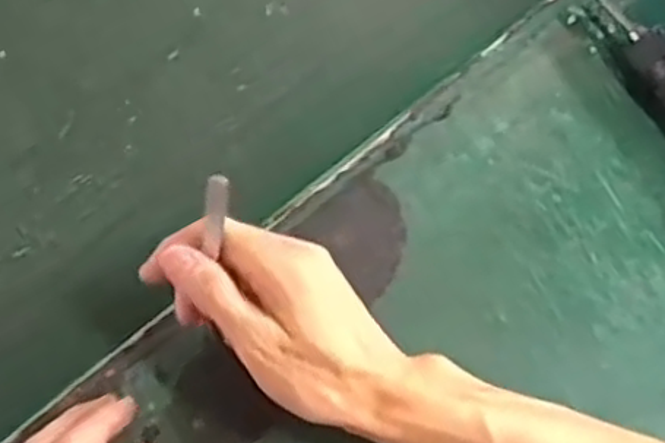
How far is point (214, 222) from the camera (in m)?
0.410
